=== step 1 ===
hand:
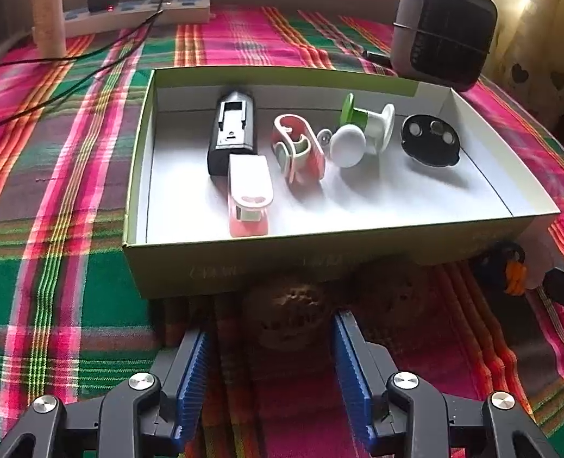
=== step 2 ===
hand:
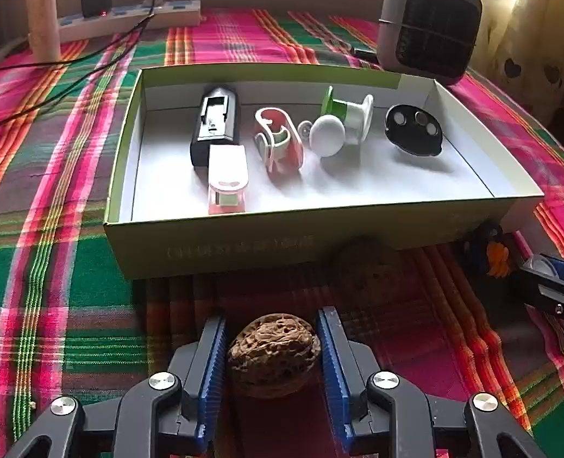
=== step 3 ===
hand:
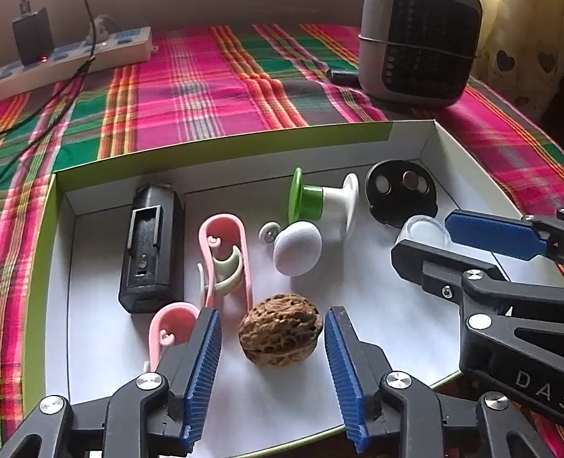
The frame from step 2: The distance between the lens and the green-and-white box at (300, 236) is 13.2 cm.
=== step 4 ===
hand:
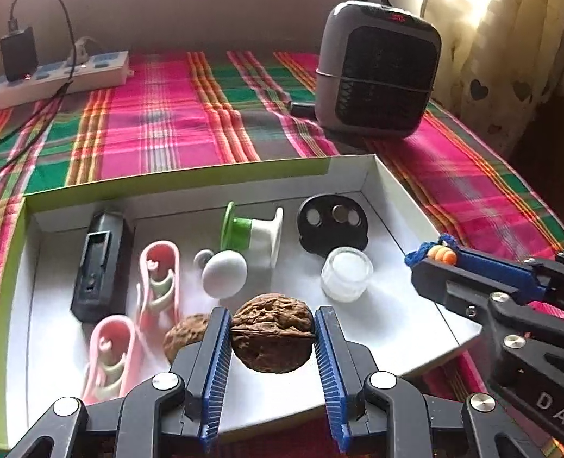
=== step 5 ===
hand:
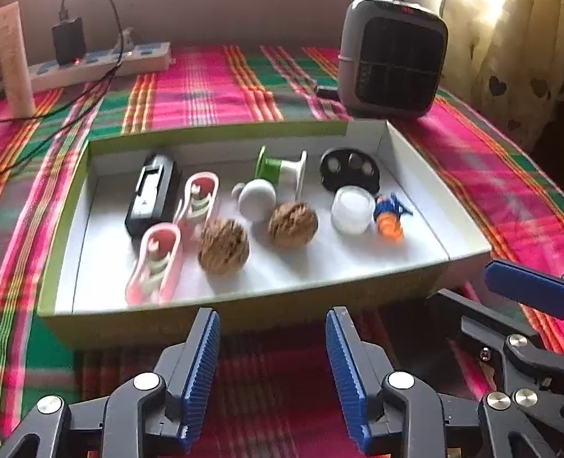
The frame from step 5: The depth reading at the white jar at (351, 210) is 20.8 cm.
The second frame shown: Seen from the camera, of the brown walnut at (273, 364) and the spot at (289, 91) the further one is the spot at (289, 91).
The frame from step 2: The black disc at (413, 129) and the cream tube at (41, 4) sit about 38.5 cm from each other.
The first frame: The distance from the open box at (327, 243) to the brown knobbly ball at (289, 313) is 2.9 cm.
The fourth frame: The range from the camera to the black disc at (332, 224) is 20.2 cm.
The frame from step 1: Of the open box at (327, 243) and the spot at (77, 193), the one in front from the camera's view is the open box at (327, 243).
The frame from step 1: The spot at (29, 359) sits 10.0 cm from the camera.
